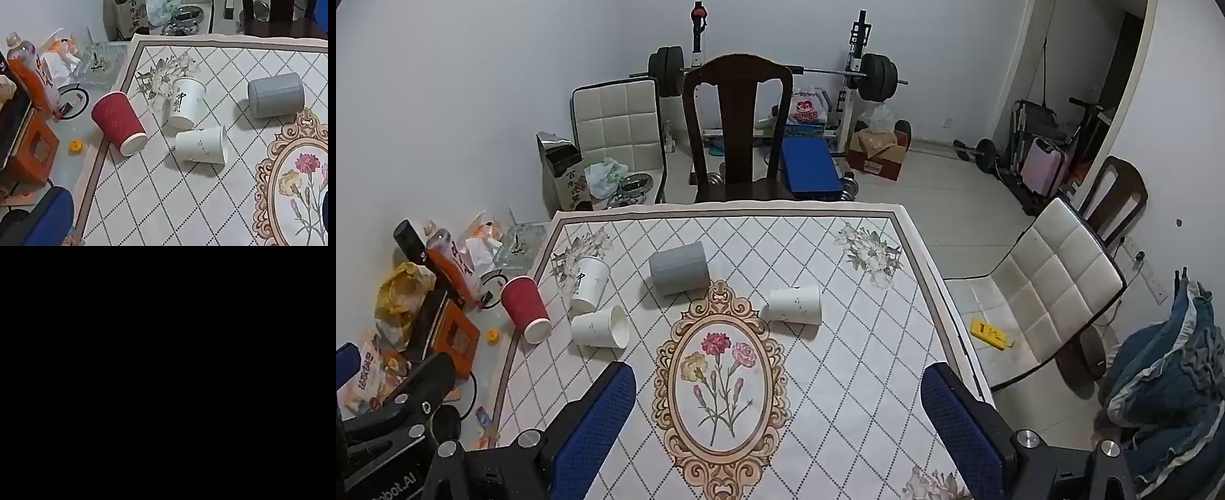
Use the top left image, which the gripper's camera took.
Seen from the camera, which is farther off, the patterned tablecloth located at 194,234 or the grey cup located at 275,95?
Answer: grey cup
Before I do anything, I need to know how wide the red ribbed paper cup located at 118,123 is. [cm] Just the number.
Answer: 7.5
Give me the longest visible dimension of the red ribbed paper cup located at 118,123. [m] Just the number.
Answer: 0.129
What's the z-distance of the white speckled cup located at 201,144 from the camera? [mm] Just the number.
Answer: 536
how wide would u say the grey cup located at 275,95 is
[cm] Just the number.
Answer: 11.3
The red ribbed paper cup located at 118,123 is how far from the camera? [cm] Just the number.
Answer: 57.0
